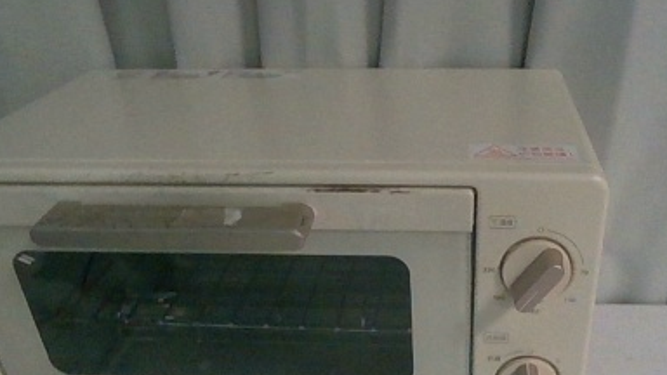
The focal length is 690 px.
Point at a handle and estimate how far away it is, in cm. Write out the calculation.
Pixel: (80, 226)
Edges: (33, 226), (310, 228)
Span in the image = √((310 - 33)² + (228 - 226)²) = 277 px
Physical span ≈ 13.5 cm
Depth = focal length × physical span / span in the image = 690 × 13.5 / 277 = 33.6 cm
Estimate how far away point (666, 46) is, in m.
0.48
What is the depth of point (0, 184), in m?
0.35
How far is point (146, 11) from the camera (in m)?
0.50
